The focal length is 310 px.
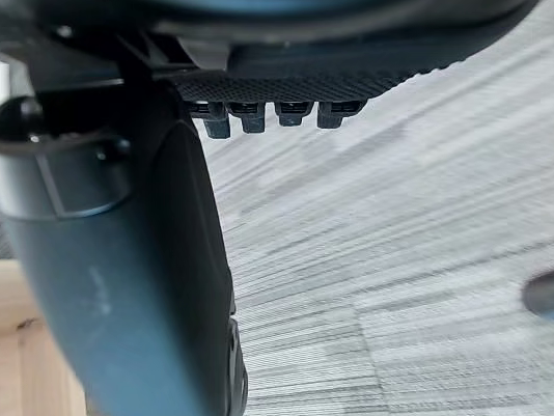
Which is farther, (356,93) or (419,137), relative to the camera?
(419,137)

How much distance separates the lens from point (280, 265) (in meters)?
0.754

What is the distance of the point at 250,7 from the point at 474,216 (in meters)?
0.596

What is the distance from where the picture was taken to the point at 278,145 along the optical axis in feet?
2.614

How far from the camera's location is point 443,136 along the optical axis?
573 millimetres

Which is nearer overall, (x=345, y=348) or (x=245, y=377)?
(x=245, y=377)

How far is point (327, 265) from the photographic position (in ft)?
2.242

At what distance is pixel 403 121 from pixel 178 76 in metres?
0.638

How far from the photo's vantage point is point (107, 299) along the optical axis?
0.164 feet

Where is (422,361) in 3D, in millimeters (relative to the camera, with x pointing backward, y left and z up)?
(-557, -256, -270)

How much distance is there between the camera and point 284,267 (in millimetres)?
747

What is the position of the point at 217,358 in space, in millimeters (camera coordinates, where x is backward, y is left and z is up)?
(-65, 12, -31)

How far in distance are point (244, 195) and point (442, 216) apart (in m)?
0.485

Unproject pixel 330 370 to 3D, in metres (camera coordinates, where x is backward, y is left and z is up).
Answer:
(-0.658, -0.110, -0.336)

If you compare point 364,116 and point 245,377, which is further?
point 364,116

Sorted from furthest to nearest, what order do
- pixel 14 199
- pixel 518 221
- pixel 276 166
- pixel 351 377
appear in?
pixel 276 166
pixel 351 377
pixel 518 221
pixel 14 199

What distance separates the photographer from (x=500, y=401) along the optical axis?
48.8 cm

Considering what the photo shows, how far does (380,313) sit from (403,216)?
0.193 metres

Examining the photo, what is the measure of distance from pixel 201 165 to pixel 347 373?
0.687 m

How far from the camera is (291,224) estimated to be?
748mm

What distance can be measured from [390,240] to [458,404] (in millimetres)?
286

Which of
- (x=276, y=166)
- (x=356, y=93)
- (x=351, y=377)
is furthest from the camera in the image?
(x=276, y=166)

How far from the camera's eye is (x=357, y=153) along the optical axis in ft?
2.190
